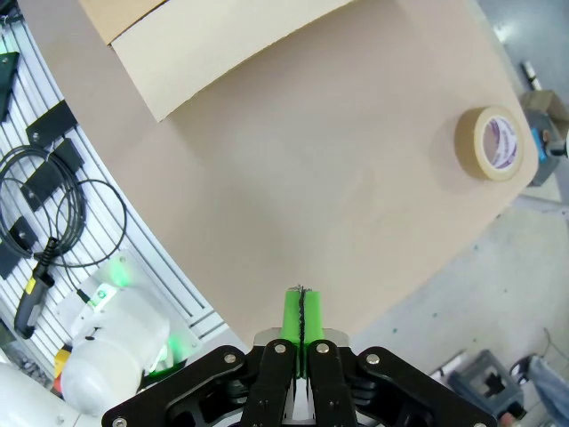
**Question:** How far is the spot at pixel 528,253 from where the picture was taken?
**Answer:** around 60.7 inches

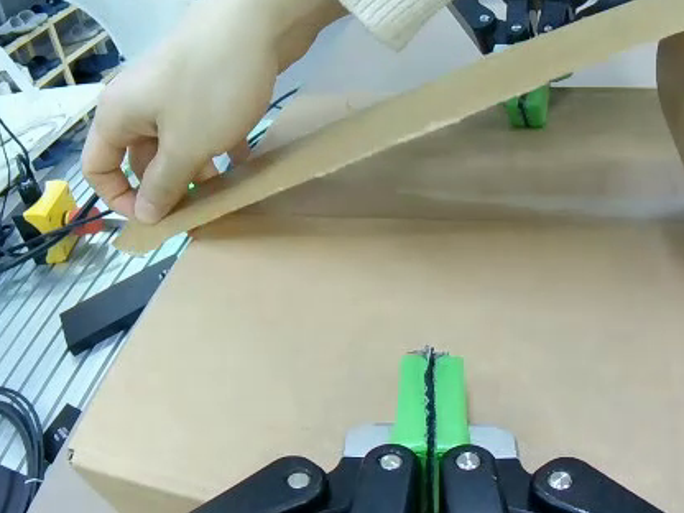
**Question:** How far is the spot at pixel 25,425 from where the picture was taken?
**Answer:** around 18.8 inches

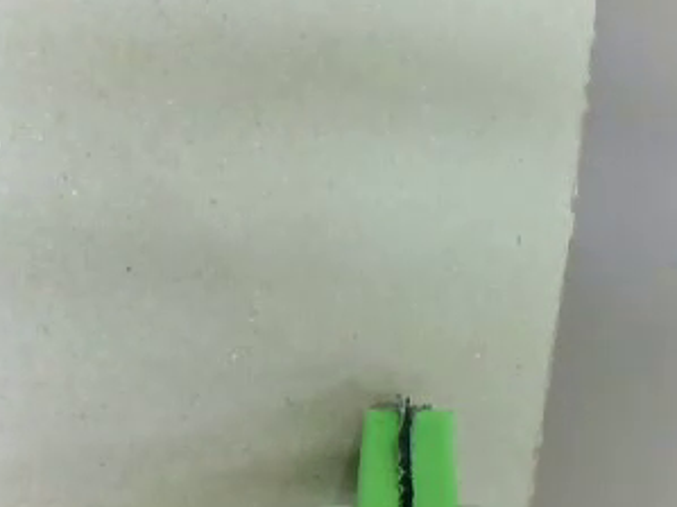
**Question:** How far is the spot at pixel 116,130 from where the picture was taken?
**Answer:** around 5.5 inches

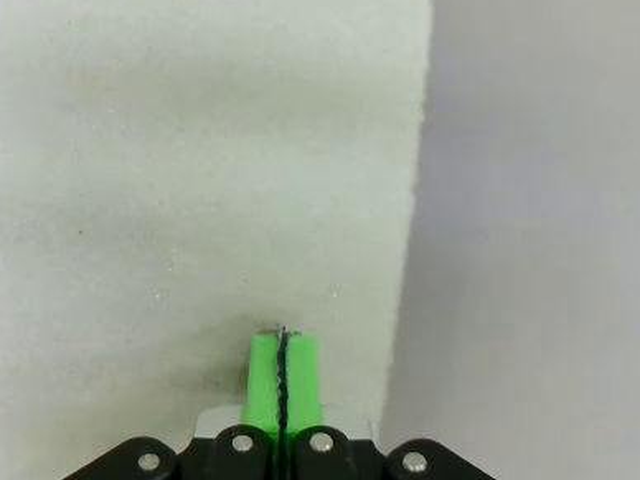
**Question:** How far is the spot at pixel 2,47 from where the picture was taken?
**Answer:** around 5.0 inches

